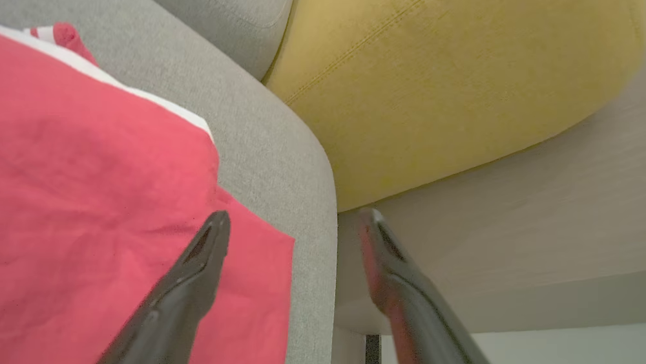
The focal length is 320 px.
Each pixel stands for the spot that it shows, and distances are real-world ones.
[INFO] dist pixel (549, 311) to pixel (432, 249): 19.1cm.
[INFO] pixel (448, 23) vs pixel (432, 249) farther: Pixel (432, 249).
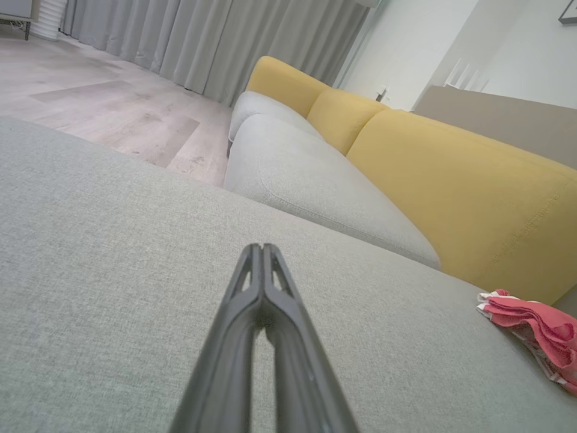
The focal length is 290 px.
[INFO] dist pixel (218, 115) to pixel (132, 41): 139.4cm.
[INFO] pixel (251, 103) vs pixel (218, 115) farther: Pixel (218, 115).
